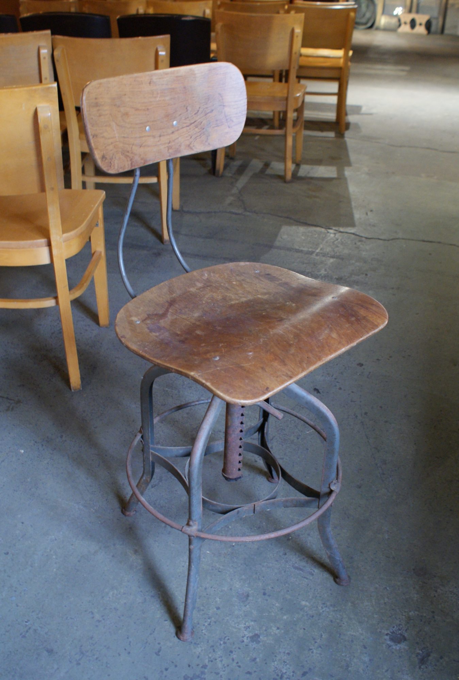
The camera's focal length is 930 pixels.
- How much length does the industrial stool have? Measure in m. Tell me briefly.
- 0.89 metres end to end.
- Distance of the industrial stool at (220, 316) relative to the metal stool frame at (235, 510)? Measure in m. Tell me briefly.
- ~0.32 metres
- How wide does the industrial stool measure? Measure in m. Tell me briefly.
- The industrial stool: about 0.42 metres.
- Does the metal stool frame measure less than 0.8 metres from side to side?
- Yes
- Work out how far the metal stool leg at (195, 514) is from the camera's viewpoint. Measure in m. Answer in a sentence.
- It's about 1.42 metres away.
